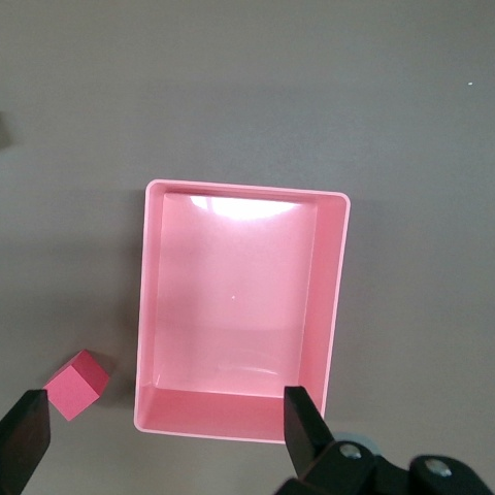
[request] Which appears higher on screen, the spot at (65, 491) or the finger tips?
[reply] the finger tips
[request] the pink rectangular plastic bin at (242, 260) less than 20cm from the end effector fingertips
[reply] no
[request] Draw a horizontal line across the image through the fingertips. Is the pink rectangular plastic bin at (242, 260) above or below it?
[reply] above
